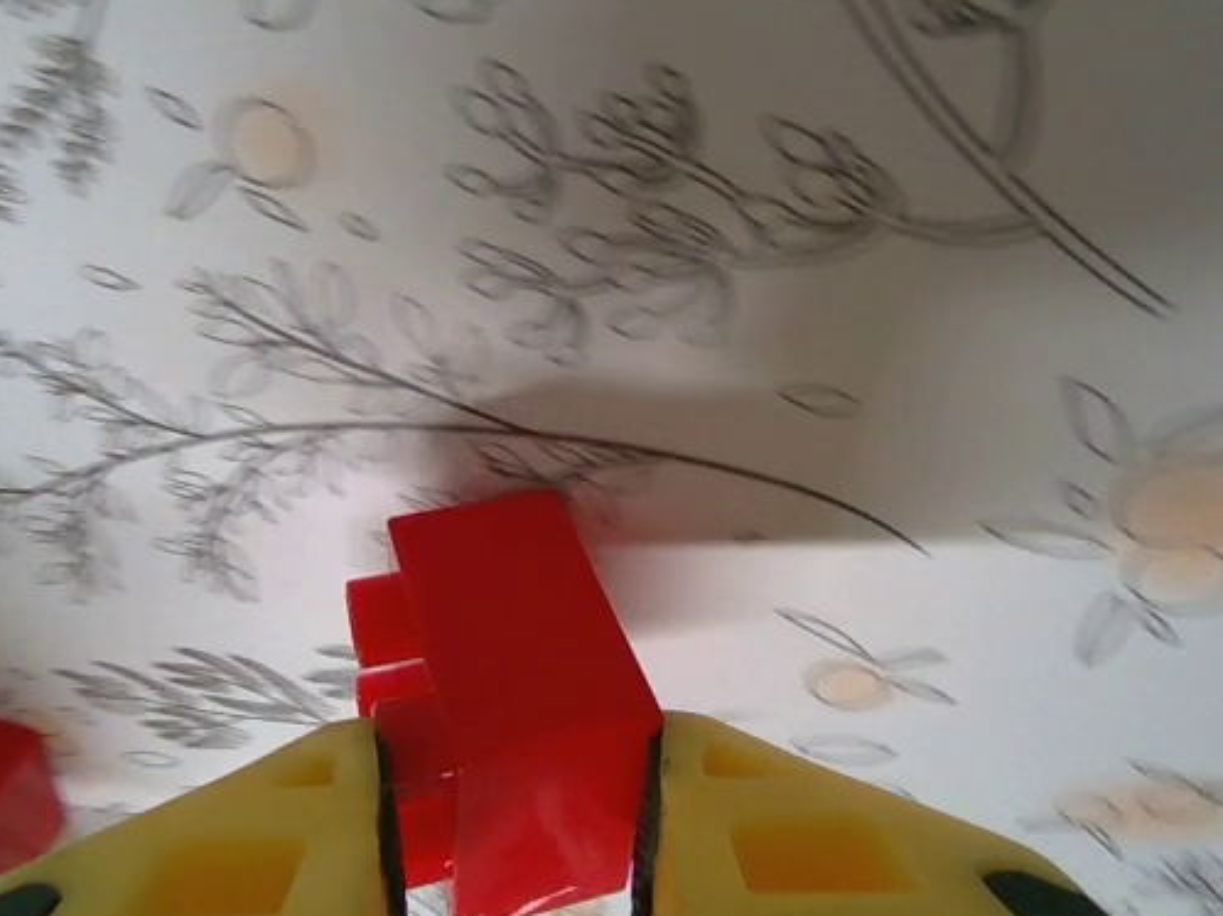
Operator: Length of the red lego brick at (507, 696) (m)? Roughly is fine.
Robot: roughly 0.04 metres
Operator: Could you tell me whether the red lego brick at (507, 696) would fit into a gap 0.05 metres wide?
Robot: yes
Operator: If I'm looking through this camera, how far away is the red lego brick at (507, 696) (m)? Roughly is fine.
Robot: roughly 0.09 metres
